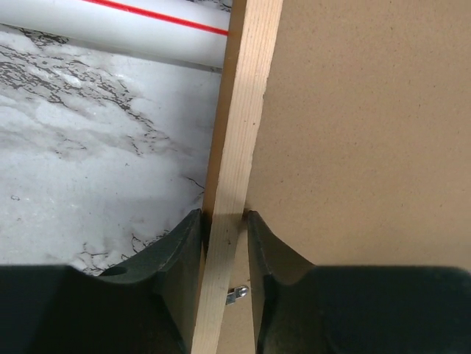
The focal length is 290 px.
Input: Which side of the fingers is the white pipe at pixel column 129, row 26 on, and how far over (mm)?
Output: 37 mm to the left
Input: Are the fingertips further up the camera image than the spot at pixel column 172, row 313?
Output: yes
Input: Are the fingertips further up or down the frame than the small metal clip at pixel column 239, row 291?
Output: up
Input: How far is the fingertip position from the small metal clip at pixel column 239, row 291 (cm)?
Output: 5.0 cm
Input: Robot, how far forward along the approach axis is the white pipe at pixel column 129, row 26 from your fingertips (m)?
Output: 0.041 m
